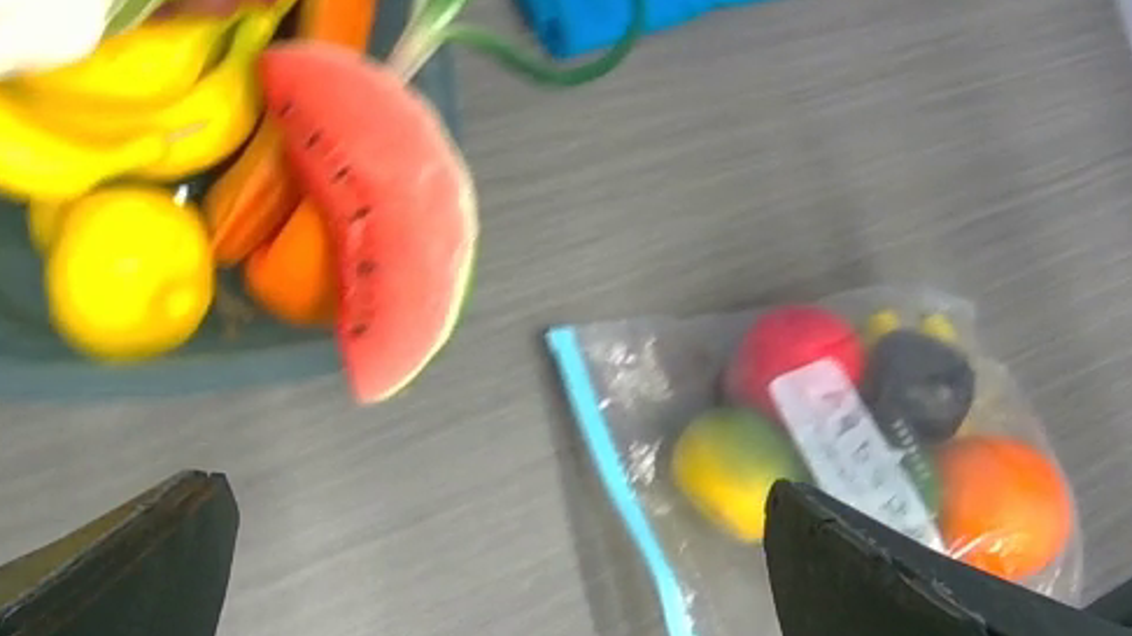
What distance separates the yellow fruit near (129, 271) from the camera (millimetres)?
374 millimetres
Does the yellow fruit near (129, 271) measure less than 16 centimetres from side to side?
yep
